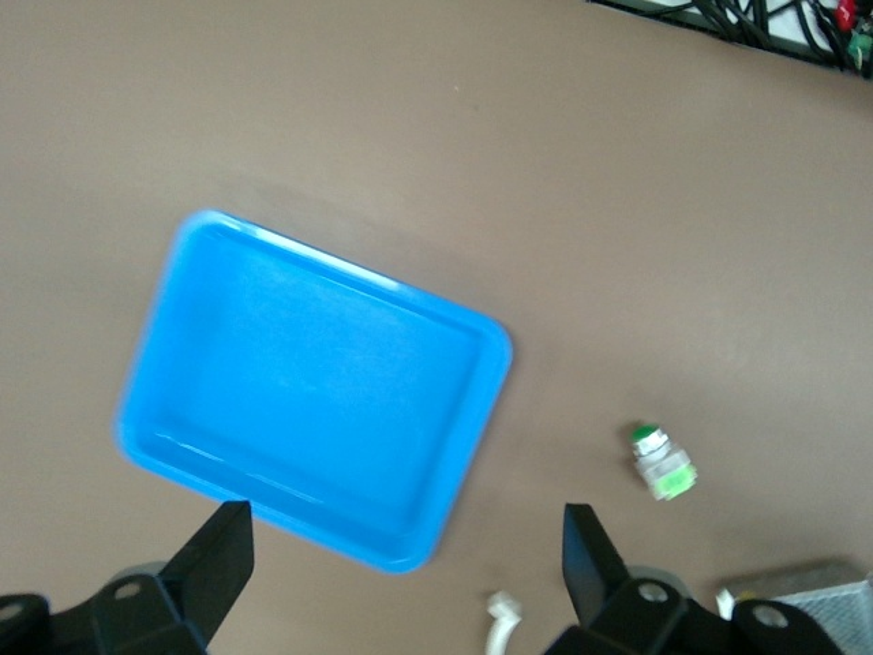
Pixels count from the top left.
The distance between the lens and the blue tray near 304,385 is 52.8 centimetres.
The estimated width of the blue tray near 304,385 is 33.7 centimetres.
